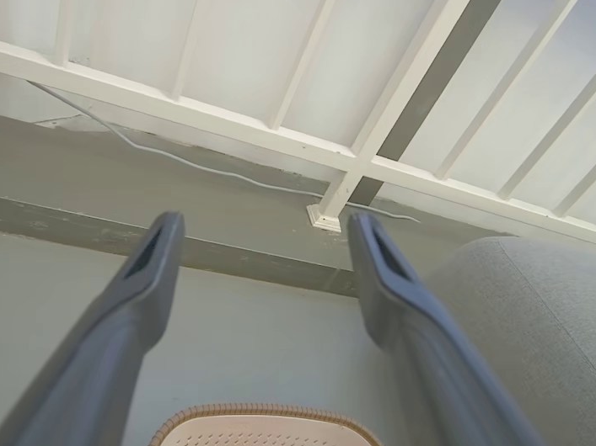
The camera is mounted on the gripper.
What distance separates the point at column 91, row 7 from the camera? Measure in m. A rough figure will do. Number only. 0.76
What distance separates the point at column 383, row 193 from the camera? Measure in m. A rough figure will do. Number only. 1.15
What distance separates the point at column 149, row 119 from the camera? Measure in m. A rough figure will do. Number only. 0.93
